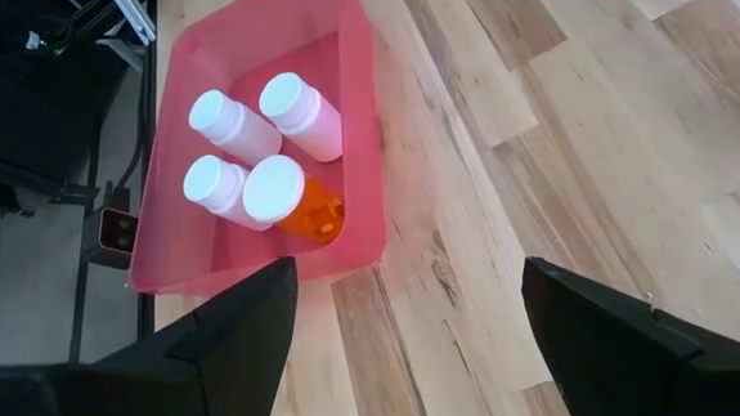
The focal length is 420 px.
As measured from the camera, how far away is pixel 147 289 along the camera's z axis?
295mm

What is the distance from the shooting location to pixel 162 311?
376 millimetres

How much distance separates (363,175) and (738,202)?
20.4 centimetres

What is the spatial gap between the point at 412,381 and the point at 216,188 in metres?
0.182

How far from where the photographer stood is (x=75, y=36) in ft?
2.210

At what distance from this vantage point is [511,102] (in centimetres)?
28.6

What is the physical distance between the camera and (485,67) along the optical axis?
30.5 centimetres

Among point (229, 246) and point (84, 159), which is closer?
point (229, 246)

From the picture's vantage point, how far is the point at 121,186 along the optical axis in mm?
425

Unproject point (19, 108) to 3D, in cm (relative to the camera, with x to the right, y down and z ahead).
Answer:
(-174.2, -49.4, 208.1)

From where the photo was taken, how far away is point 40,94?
2.162 meters

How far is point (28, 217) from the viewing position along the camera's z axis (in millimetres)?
2504

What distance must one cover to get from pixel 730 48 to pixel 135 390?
1.039 feet

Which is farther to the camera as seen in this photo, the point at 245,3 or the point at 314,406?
the point at 245,3

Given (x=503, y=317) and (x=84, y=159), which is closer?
(x=503, y=317)

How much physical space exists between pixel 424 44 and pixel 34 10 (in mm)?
709

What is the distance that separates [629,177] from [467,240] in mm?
99

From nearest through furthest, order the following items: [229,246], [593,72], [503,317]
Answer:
[503,317]
[593,72]
[229,246]

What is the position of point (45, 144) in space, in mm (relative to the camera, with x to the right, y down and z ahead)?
(-1692, -330, 2183)

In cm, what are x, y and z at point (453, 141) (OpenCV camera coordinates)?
(6.0, -4.8, 29.6)

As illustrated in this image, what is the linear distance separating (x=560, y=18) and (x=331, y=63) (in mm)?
194

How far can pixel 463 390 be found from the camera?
9.37 inches

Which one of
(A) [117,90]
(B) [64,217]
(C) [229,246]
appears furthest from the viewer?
(A) [117,90]
